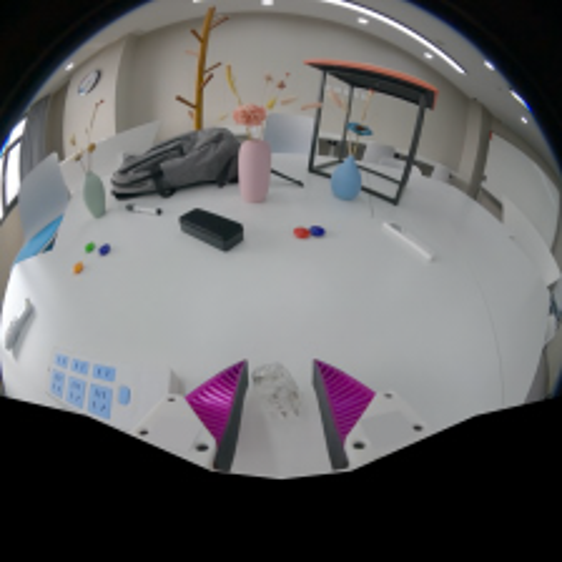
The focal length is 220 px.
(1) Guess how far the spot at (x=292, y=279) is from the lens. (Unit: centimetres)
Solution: 33.4
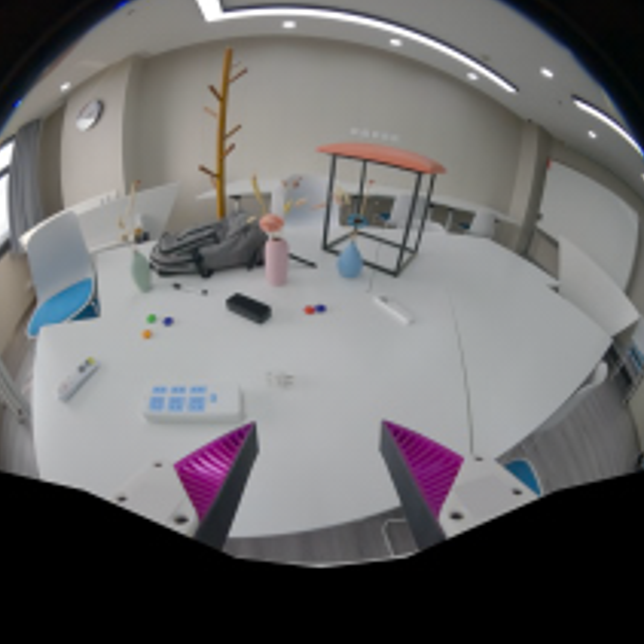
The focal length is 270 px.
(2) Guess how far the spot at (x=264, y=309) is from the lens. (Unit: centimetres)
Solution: 71.8
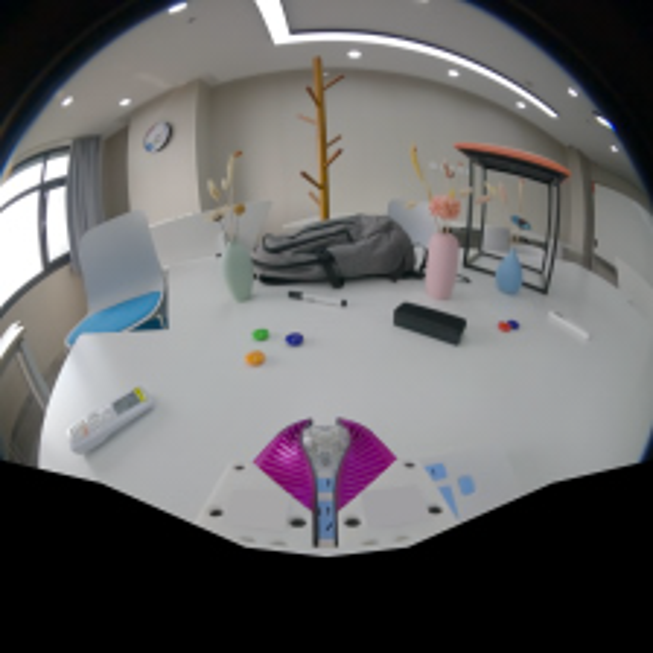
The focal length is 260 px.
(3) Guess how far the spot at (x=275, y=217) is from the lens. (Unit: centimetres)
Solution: 253.4
